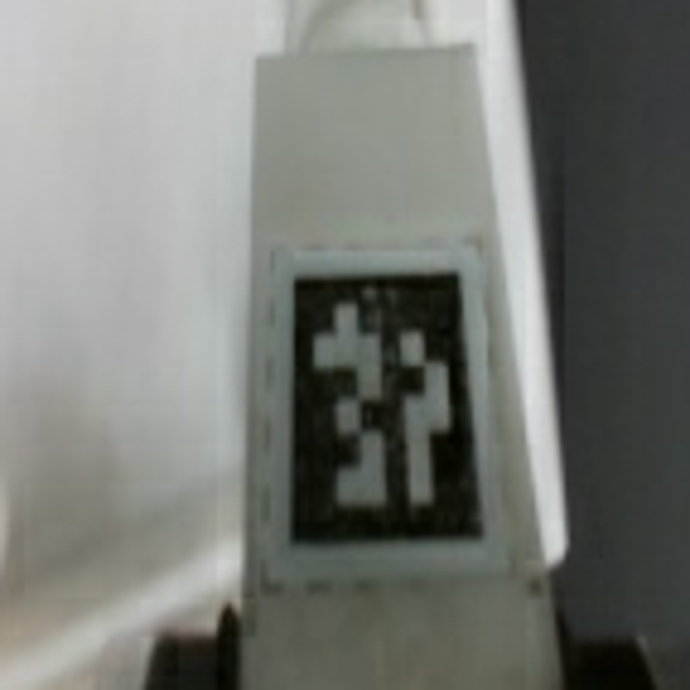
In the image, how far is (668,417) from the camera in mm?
258

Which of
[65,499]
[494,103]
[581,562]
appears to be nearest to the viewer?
[494,103]

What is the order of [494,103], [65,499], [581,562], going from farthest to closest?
[581,562] > [65,499] > [494,103]

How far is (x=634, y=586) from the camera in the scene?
0.874 feet

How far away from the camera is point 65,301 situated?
0.219 meters

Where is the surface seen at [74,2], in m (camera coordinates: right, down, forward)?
(-0.074, -0.053, 0.207)

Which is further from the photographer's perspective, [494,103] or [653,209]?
[653,209]

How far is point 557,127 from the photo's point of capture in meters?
0.236

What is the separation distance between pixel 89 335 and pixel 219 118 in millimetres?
52

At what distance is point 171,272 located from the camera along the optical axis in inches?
8.77

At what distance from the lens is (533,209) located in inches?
9.40

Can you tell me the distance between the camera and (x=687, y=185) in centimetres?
24.6

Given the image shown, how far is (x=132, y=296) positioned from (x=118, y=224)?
13 millimetres

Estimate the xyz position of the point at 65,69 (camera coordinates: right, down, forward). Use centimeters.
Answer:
(-7.8, -4.3, 21.0)

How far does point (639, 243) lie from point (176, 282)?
14.7 cm

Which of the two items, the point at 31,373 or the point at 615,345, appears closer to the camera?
the point at 31,373

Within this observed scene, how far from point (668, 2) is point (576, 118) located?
0.035 metres

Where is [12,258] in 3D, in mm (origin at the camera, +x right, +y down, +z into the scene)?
(-94, -14, 215)

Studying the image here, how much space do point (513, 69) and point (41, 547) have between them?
15.8cm

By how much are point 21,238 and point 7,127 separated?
0.018 m

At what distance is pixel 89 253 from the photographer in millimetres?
218

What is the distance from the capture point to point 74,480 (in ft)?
0.747
